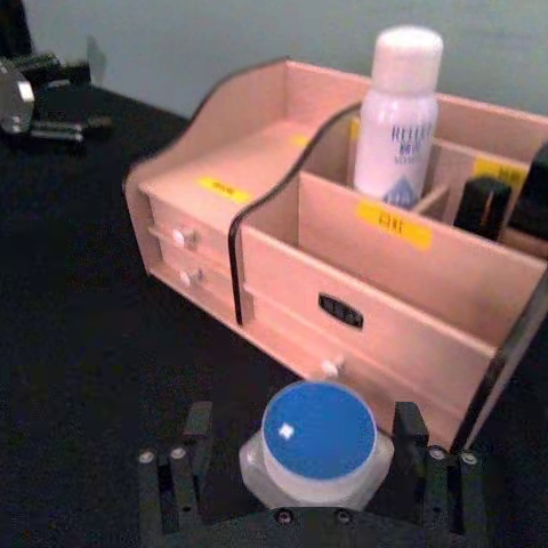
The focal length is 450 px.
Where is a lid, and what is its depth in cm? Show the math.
Pixel: (408, 51)
Opposite edges: (375, 55), (440, 64)
Size in pixels = √((440 − 375)² + (64 − 55)²) = 66 px
True size ≈ 3.4 cm
Depth = focal length × true size / size in pixels = 450 × 3.4 / 66 = 23.2 cm
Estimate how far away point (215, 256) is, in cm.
31.8
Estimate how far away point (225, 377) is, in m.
0.301
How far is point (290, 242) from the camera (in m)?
0.329
